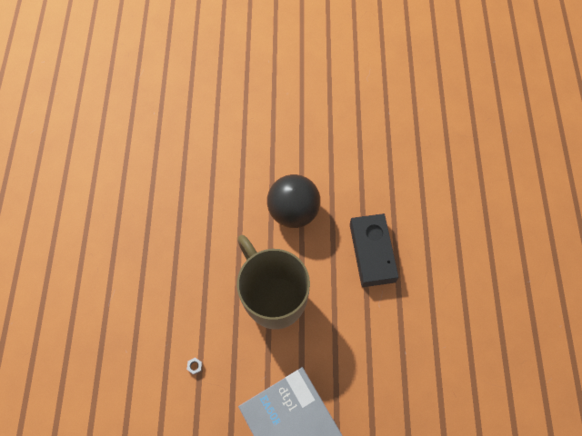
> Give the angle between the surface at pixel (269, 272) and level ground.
83°.
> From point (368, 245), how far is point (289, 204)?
110 mm.
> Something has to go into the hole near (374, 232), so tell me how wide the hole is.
21 mm.
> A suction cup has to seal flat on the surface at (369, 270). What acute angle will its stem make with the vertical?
0°.
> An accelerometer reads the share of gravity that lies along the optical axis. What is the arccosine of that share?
22°.
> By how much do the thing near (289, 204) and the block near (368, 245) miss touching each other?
41 mm.
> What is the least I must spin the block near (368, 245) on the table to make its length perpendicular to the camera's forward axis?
82°.
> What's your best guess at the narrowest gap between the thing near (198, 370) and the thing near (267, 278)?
76 mm.
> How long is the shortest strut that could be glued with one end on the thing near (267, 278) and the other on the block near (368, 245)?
70 mm.
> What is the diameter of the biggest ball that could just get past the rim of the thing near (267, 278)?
73 mm.
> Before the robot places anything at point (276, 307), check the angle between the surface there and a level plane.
0°.
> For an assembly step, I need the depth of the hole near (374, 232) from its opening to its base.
5 mm.
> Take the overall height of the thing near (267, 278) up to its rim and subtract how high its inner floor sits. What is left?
87 mm.
